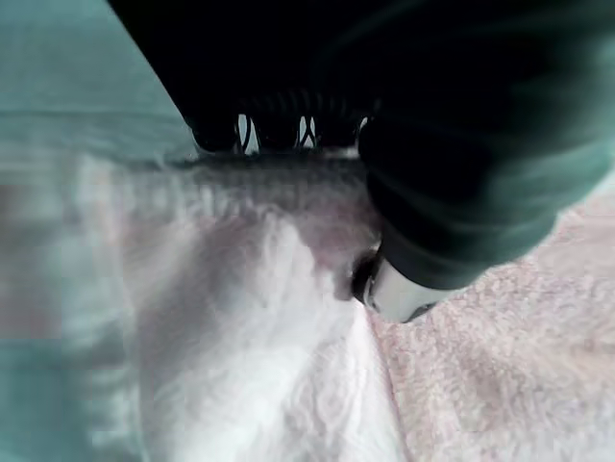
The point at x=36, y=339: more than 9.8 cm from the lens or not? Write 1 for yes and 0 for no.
1

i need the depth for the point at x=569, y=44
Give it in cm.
3.8 cm

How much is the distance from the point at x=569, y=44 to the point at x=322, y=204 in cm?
9.8 cm

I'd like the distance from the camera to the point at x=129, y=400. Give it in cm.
14.5 cm

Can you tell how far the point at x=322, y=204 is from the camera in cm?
13.1 cm

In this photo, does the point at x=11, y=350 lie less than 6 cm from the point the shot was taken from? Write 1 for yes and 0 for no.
0

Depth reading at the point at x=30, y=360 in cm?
14.3 cm

